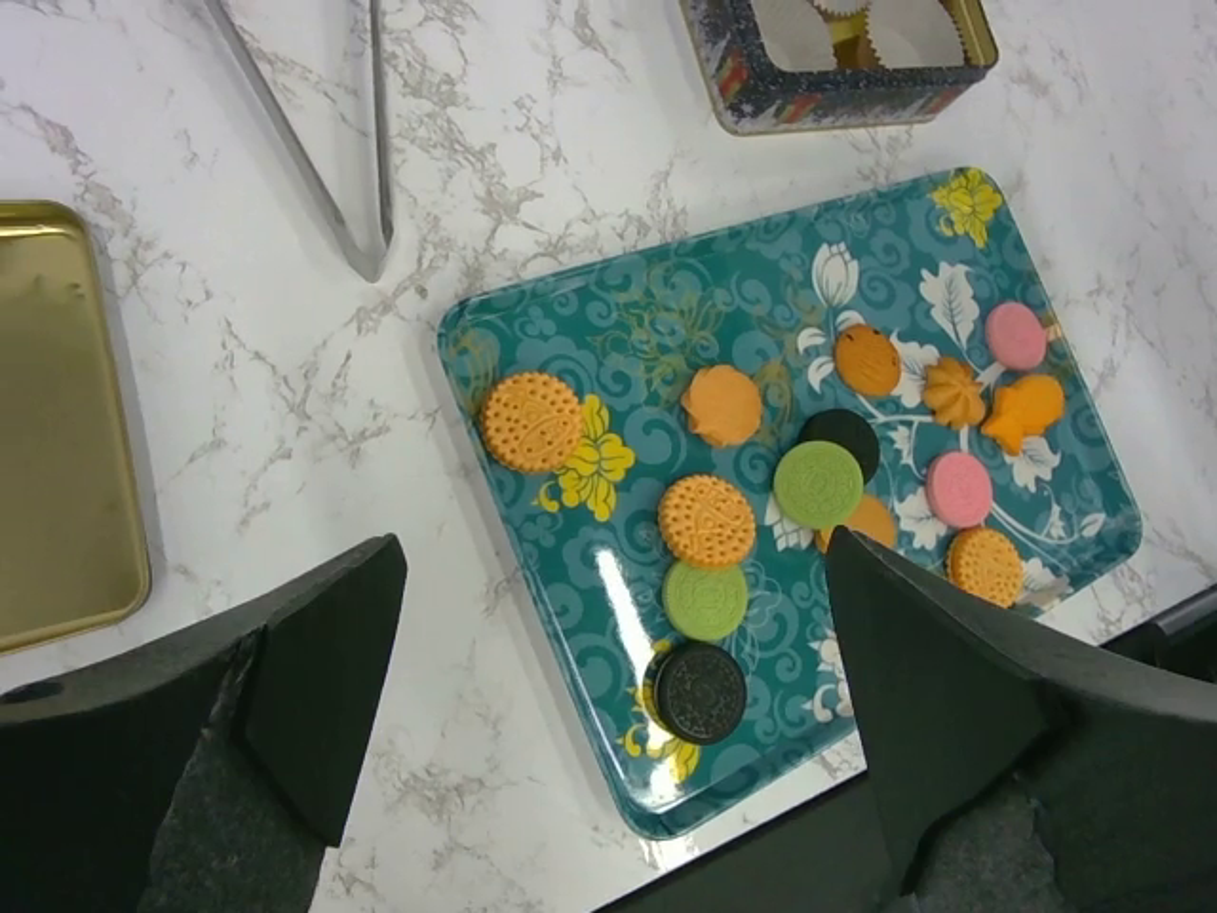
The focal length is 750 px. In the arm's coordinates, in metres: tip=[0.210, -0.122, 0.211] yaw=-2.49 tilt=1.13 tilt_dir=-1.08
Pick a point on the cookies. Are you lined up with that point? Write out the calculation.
Cookies: pixel (708, 518)
Going straight down, the gripper lands at: (476, 596)
Error right in the image ≈ 0.108 m
Error up in the image ≈ 0.037 m
Image right, in the arm's axes = (cos(yaw), sin(yaw)) = (cos(-2.49), sin(-2.49)) = (-0.795, -0.606)
Image up, in the arm's axes = (-sin(yaw), cos(yaw)) = (0.606, -0.795)
Move = error right · image right + error up · image up = 0.108 · (-0.795, -0.606) + 0.037 · (0.606, -0.795) = (-0.063, -0.095) m
Target = tip + move = (0.210, -0.122) + (-0.063, -0.095) = (0.147, -0.217) m
Length of the move = √((-0.063)² + (-0.095)²) = 0.114 m
Lined up (within 0.02 m)? 0.114 ≥ 0.02, so no
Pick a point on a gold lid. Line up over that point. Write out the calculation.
Gold lid: pixel (57, 419)
Going straight down, the gripper lands at: (476, 596)
Error right in the image ≈ -0.168 m
Error up in the image ≈ 0.067 m
Image right, in the arm's axes = (cos(yaw), sin(yaw)) = (cos(-2.49), sin(-2.49)) = (-0.795, -0.606)
Image up, in the arm's axes = (-sin(yaw), cos(yaw)) = (0.606, -0.795)
Move = error right · image right + error up · image up = -0.168 · (-0.795, -0.606) + 0.067 · (0.606, -0.795) = (0.174, 0.049) m
Target = tip + move = (0.210, -0.122) + (0.174, 0.049) = (0.384, -0.073) m
Length of the move = √(0.174² + 0.049²) = 0.181 m
Lined up before moving (within 0.02 m)? 0.181 ≥ 0.02, so no
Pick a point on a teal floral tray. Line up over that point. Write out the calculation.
Teal floral tray: pixel (571, 362)
Going straight down, the gripper lands at: (476, 596)
Error right in the image ≈ 0.042 m
Error up in the image ≈ 0.114 m
Image right, in the arm's axes = (cos(yaw), sin(yaw)) = (cos(-2.49), sin(-2.49)) = (-0.795, -0.606)
Image up, in the arm's axes = (-sin(yaw), cos(yaw)) = (0.606, -0.795)
Move = error right · image right + error up · image up = 0.042 · (-0.795, -0.606) + 0.114 · (0.606, -0.795) = (0.036, -0.116) m
Target = tip + move = (0.210, -0.122) + (0.036, -0.116) = (0.246, -0.238) m
Length of the move = √(0.036² + (-0.116)²) = 0.121 m
Lined up before moving (within 0.02 m)? 0.121 ≥ 0.02, so no
